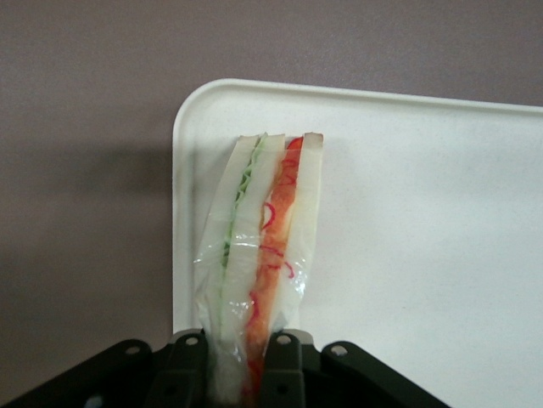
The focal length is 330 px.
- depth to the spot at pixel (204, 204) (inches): 8.3
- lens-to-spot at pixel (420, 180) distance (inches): 8.5
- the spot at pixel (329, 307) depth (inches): 9.2
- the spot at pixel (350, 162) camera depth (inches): 8.2
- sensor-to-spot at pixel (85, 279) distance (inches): 8.8
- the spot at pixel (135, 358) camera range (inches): 4.1
